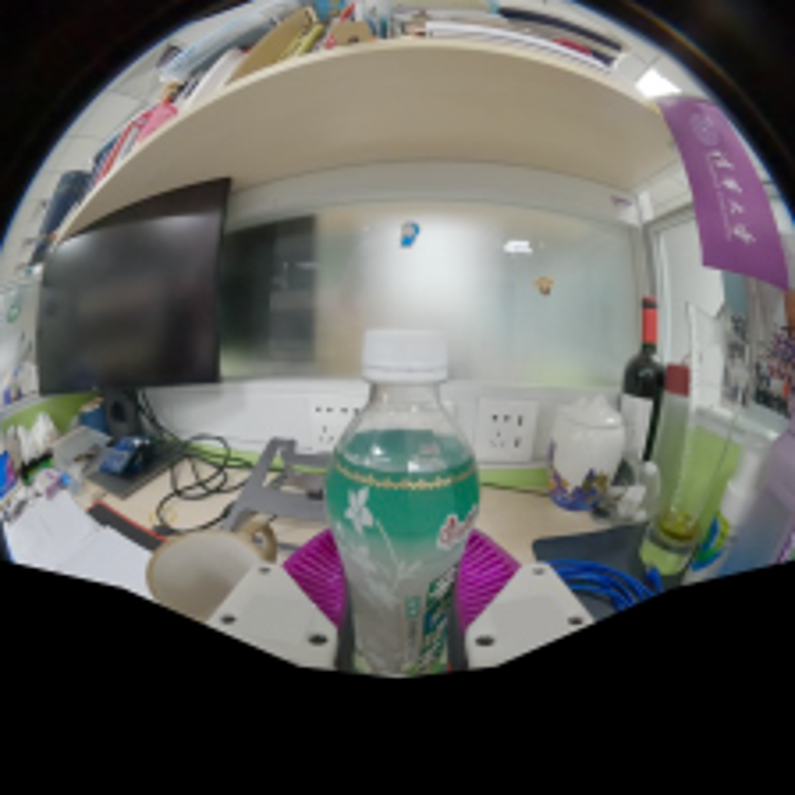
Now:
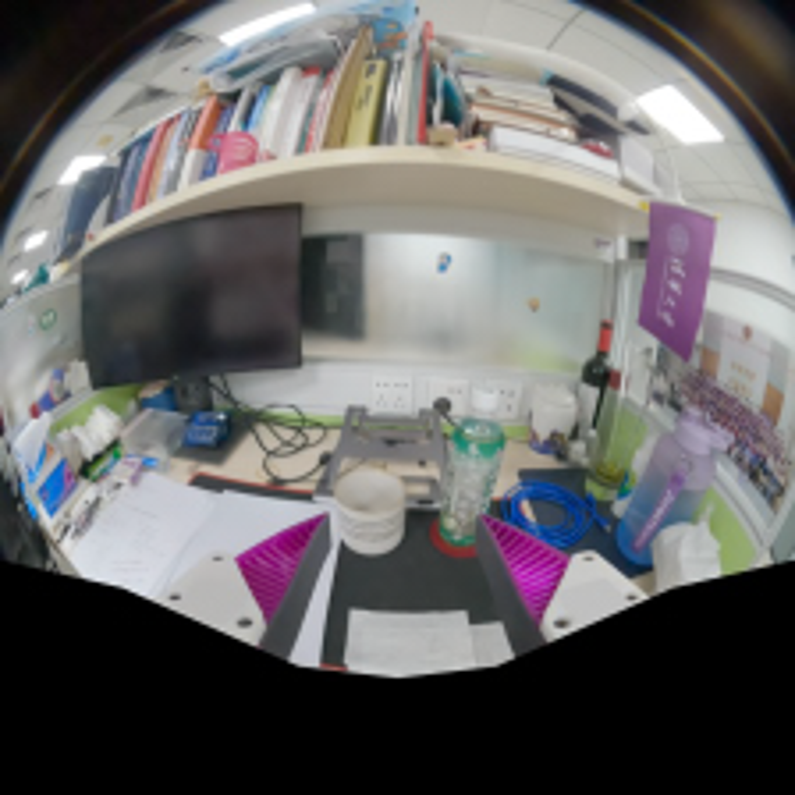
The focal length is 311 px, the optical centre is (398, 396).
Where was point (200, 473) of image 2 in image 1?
[100, 503]
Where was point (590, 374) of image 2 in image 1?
[636, 380]
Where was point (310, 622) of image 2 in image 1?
out of view
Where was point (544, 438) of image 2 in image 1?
[575, 485]
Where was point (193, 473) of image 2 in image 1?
[95, 501]
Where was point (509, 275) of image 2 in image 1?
[503, 246]
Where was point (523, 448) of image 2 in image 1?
[541, 505]
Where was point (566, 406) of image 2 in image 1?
[607, 428]
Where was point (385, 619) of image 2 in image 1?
out of view
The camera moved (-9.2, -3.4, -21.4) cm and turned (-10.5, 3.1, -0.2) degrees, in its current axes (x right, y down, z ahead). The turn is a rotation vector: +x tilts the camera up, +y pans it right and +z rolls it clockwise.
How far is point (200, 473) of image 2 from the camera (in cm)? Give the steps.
In image 1: (100, 503)
Lens distortion: too large to triangulate
Depth ≈ 47.9 cm
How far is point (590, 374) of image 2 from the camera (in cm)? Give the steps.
In image 1: (636, 380)
Lens distortion: too large to triangulate
Depth ≈ 53.0 cm
